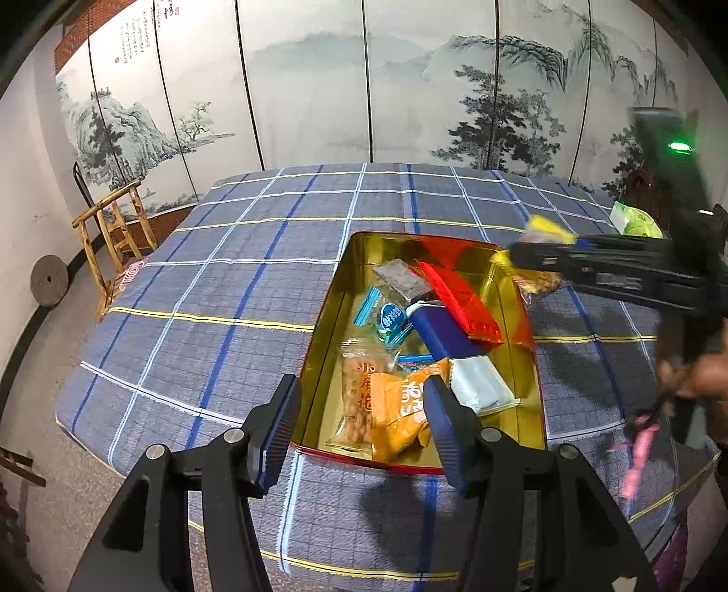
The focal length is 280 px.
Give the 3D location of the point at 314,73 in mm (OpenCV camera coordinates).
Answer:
(-184, -913, 785)

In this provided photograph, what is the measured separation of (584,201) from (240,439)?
80.6 cm

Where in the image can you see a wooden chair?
[113, 228]

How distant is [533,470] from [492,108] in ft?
3.979

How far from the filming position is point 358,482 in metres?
0.181

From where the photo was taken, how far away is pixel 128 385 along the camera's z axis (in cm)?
23.4

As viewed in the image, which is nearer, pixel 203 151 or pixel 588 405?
pixel 588 405

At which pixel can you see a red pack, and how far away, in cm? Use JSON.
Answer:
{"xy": [459, 296], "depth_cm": 25.7}

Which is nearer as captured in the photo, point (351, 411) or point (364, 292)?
point (351, 411)

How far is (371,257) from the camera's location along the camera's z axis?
0.324m

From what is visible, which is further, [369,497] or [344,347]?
[344,347]

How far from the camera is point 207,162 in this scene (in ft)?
3.635

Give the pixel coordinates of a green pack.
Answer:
(634,221)

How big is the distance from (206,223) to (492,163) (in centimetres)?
110.4

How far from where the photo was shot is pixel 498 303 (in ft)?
0.938

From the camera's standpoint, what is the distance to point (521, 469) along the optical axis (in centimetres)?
5.9

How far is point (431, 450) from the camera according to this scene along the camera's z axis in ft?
0.635

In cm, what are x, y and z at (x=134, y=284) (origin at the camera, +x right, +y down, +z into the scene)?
(-38.8, -4.2, 36.0)

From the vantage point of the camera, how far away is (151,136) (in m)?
0.956

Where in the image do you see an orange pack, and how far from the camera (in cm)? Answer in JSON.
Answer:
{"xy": [397, 417], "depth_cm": 17.7}

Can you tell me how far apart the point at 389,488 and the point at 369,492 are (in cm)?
1.5
